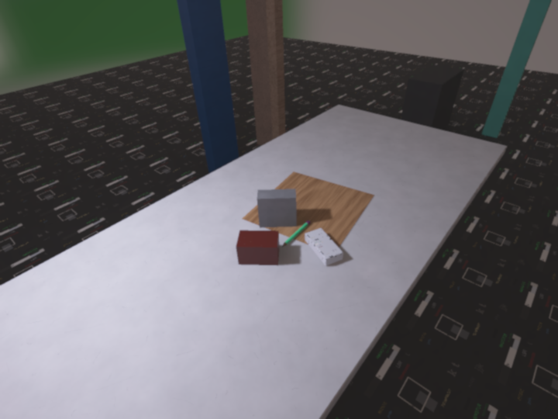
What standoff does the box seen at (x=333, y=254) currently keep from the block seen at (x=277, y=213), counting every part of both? 5.0 cm
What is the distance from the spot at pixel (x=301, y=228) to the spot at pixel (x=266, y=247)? 13.4 cm
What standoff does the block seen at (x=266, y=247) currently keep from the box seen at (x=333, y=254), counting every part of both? 6.2 cm
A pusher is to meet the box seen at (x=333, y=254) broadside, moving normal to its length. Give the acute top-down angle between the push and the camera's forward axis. 65 degrees
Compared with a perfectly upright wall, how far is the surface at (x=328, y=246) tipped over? 90 degrees
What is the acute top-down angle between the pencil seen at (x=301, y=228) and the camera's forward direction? 40 degrees
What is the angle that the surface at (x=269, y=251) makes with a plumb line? 1 degree
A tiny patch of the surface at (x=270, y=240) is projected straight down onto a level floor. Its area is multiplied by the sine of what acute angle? 90 degrees
